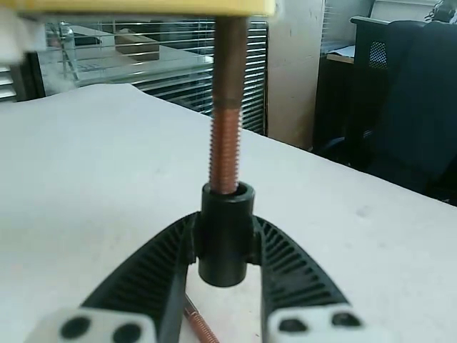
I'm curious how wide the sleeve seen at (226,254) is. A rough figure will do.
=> 0.02 m
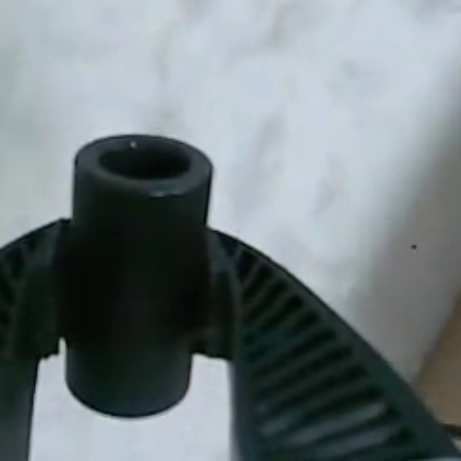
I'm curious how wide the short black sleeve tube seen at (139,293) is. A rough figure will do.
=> 0.02 m
